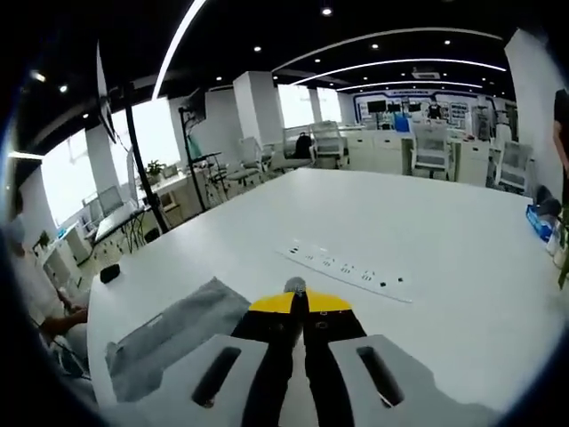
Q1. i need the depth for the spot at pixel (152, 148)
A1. Around 3.384 meters

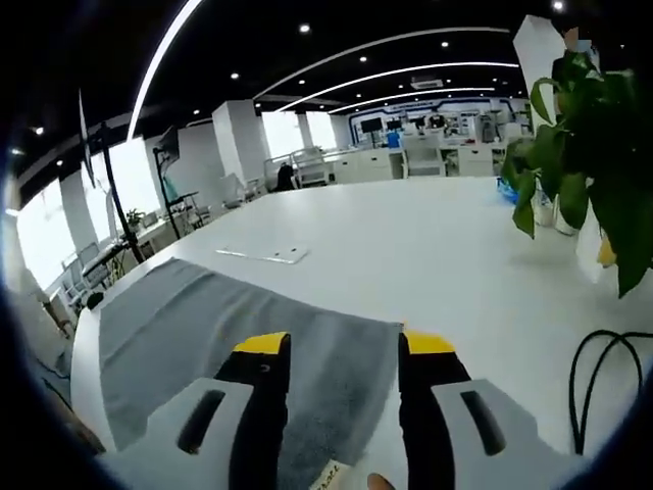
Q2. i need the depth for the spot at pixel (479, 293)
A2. Around 0.199 meters

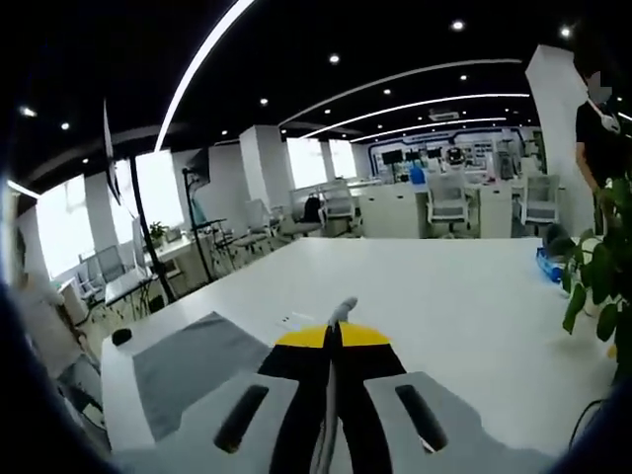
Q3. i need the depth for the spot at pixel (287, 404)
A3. Around 0.044 meters

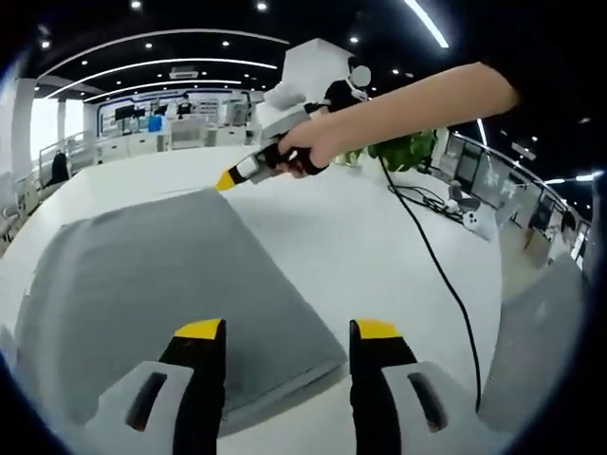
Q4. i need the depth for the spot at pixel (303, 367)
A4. Around 0.126 meters

